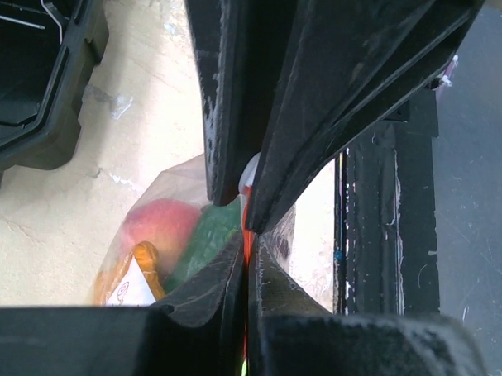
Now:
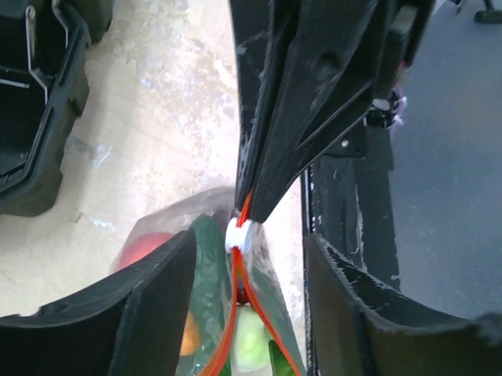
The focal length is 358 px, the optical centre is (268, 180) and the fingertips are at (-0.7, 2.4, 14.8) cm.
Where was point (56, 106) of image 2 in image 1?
[72, 46]
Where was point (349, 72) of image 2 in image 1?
out of view
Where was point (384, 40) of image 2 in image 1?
out of view
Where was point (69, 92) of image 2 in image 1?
[85, 31]
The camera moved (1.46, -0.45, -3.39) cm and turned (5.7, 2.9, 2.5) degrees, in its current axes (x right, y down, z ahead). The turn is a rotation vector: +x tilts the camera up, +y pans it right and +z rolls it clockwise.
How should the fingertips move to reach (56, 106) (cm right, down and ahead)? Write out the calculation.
Match in image 1: (72, 46)
Lens distortion: small
Without the rotation = (72, 46) rotated by (-5.7, -2.9, -2.5) degrees = (49, 91)
Shift in y = 91 - 106 = -15 px
Pixels from centre = 91 - 180 = -89 px
Depth = (focal length · move down - pixels from centre · move ahead) / shift = (358 · (-0.45) - (-89) · (-3.39)) / (-15) = (-161.1 - 301.71) / (-15) = -462.81 / (-15) = 30.9 cm
Right of the camera ≈ -18.5 cm
Down from the camera ≈ -6.5 cm
Offset = (right, down, depth) - fingertips = (-18.5, -6.5, 30.9) - (-0.7, 2.4, 14.8) = (-17.8, -8.9, 16.1) cm
Between the fingers? no
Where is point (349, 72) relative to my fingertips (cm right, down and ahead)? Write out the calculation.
Match in image 1: out of view, so can't triangulate
Depth ≈ 14.5 cm
Right of the camera = (x - centre x) · depth / focal length = (349 - 268) · 14.5 / 358 = 3.3 cm
Down from the camera = (y - centre y) · depth / focal length = (72 - 180) · 14.5 / 358 = -4.4 cm
Offset = (right, down, depth) - fingertips = (3.3, -4.4, 14.5) - (-0.7, 2.4, 14.8) = (4.0, -6.8, -0.3) cm
Between the fingers? no
